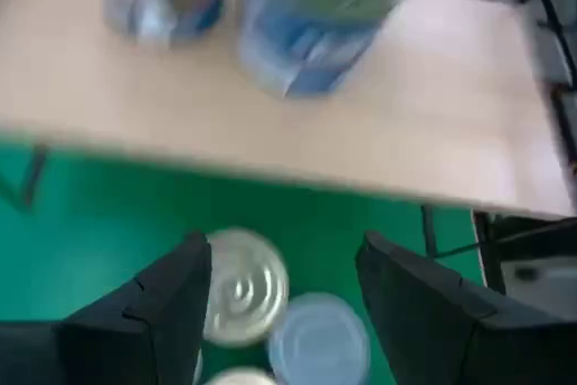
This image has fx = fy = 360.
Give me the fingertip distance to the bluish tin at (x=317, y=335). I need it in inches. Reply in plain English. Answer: From the fingertips, the distance to the bluish tin at (x=317, y=335) comes to 8.5 inches.
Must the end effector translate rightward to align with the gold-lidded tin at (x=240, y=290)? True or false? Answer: False.
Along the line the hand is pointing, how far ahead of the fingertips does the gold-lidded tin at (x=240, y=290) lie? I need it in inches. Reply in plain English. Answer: The gripper's remaining advance to be level with the gold-lidded tin at (x=240, y=290) is 5.9 inches.
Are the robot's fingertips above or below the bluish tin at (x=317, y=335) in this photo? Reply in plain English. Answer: The robot's fingertips appear above the bluish tin at (x=317, y=335) in the photo.
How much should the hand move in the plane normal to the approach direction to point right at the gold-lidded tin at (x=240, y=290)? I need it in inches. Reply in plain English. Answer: To center the gold-lidded tin at (x=240, y=290) on the tool axis, the gripper moves 0.7 inches left and 4.8 inches down.
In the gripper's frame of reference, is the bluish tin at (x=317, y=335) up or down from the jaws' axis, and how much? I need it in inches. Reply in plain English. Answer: The up/down offset of the bluish tin at (x=317, y=335) from the tool axis, in the tool frame, is 6.3 inches down.
